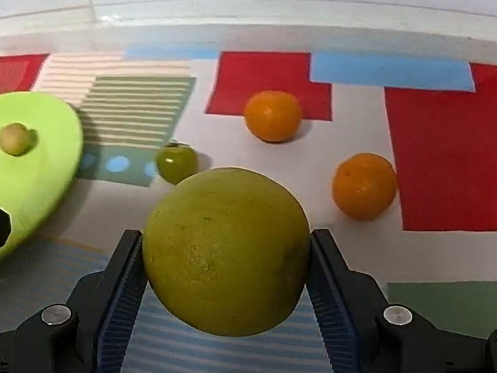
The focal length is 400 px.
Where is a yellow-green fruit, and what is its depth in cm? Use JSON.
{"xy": [225, 245], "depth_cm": 9.9}
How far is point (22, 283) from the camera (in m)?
0.215
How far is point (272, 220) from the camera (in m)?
0.105
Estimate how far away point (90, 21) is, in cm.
41.8
